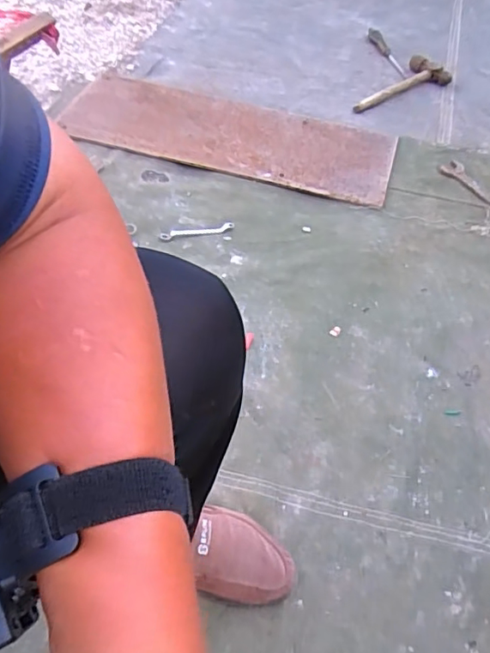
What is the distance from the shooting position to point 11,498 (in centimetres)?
21.1

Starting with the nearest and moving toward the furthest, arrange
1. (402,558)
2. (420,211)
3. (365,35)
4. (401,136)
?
1. (402,558)
2. (420,211)
3. (401,136)
4. (365,35)

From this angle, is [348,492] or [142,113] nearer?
[348,492]

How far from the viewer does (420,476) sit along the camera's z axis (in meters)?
0.744

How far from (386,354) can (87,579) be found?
0.731m

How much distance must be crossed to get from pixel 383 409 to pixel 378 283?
262 millimetres

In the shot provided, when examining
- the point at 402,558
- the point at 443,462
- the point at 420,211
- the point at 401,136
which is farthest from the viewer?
the point at 401,136

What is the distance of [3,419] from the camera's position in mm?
224

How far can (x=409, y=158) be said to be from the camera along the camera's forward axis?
3.773 feet

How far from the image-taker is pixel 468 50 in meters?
1.409

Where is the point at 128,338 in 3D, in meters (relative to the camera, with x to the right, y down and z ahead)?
(-0.051, 0.005, 0.237)

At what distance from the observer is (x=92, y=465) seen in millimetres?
211

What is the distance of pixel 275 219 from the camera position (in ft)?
3.499

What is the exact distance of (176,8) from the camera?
65.07 inches

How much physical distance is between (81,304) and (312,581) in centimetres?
56.8

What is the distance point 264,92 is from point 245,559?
3.632 ft

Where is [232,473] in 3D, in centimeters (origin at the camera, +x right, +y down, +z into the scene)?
(-1.6, 20.4, 74.8)

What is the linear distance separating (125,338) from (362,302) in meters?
0.745

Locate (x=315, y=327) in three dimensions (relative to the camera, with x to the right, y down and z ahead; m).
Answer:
(0.119, 0.002, 0.902)

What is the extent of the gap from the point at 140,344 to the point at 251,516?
533 mm

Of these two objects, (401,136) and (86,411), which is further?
(401,136)

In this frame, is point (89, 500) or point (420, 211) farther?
point (420, 211)

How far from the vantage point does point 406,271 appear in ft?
3.193
